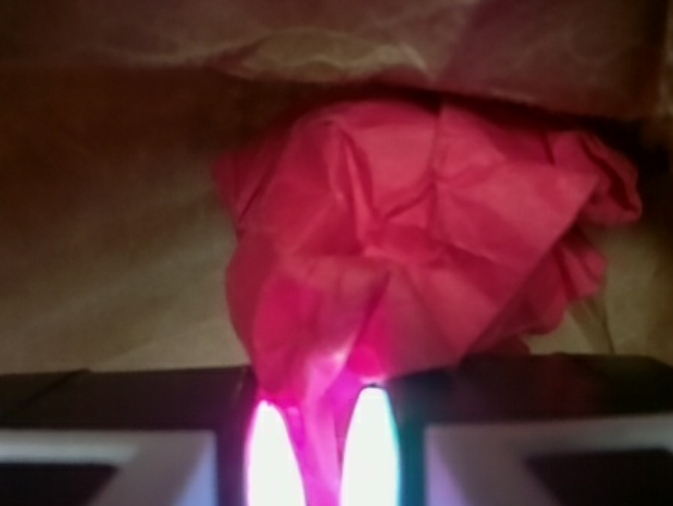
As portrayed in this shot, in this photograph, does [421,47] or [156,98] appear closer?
[421,47]

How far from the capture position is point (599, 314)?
0.291 feet

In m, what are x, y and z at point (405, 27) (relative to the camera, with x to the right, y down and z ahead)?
(0.006, -0.019, 0.042)

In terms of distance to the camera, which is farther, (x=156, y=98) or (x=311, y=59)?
(x=156, y=98)

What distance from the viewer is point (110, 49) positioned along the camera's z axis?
0.157ft

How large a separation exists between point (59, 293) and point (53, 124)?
28mm

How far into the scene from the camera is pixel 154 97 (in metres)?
0.074

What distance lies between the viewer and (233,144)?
81 millimetres

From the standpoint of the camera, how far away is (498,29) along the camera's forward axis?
4.1cm

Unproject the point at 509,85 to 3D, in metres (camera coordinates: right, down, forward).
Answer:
(0.016, -0.015, 0.046)

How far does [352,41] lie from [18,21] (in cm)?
3.3

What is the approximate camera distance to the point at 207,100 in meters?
0.076

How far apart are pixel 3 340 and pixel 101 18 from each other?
0.059 m

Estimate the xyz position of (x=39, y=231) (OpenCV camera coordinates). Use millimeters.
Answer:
(-48, -3, 77)

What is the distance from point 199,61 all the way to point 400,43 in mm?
21

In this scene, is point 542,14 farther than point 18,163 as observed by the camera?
No

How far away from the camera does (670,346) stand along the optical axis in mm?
88

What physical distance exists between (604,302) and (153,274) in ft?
0.256

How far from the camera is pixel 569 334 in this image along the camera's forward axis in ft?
0.295

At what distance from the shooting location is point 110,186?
7.9cm
